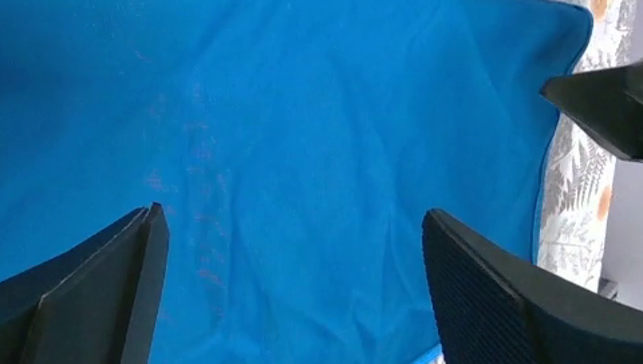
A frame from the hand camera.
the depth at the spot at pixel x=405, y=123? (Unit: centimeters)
30.8 centimeters

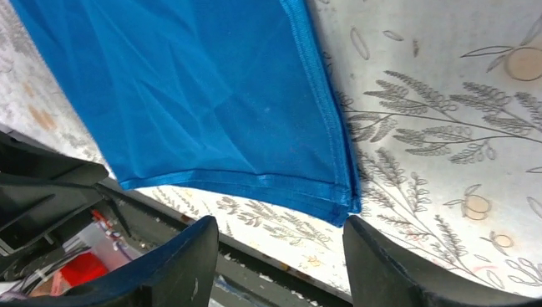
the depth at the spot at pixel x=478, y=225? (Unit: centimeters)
14.9 centimeters

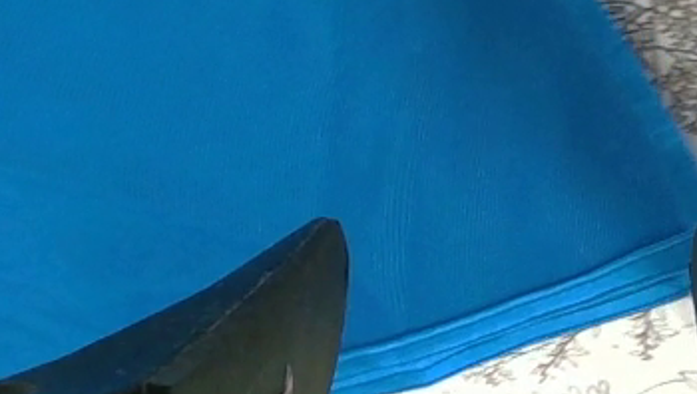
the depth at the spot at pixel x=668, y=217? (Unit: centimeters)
19.5 centimeters

